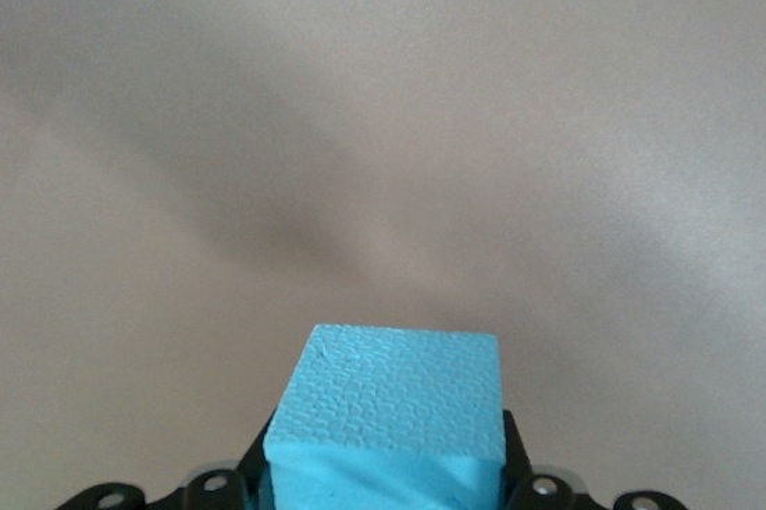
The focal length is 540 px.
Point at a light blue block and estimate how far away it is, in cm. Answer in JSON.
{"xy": [387, 443], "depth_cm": 12.4}
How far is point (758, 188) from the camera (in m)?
0.278
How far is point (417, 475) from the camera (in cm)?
12.2
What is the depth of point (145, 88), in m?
0.267
